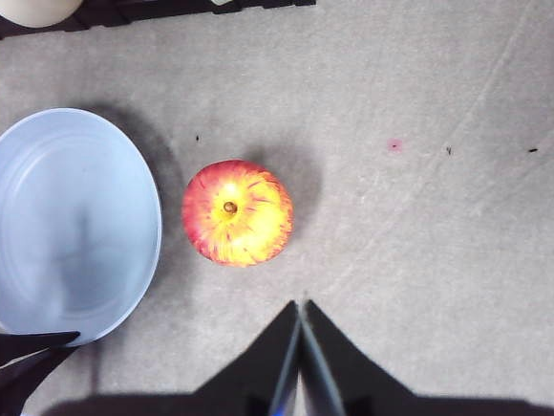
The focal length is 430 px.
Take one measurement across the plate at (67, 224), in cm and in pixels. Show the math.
Real span ≈ 19.3 cm
Edges: (75, 109), (75, 345)
Span in pixels = 345 - 109 = 236 px
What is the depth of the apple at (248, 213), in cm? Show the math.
Real span ≈ 7.6 cm
Edges: (181, 213), (293, 213)
Span in pixels = 293 - 181 = 112 px
Distance from the camera = focal length · real span / span in pixels = 430 · 7.6 / 112 = 29.2 cm
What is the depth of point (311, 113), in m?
0.337
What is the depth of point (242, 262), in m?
0.288
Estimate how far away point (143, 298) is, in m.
0.372
